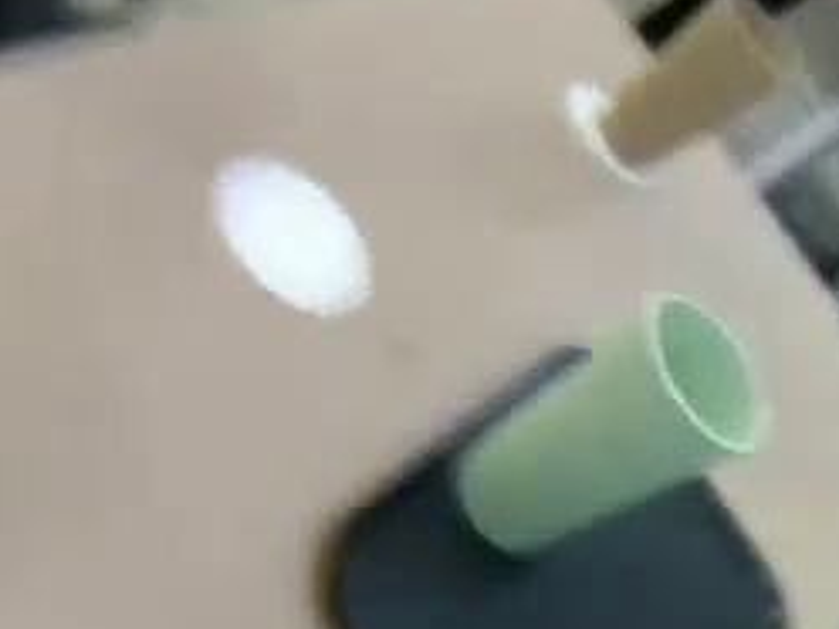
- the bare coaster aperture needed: 11.2 centimetres
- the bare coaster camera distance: 68.4 centimetres
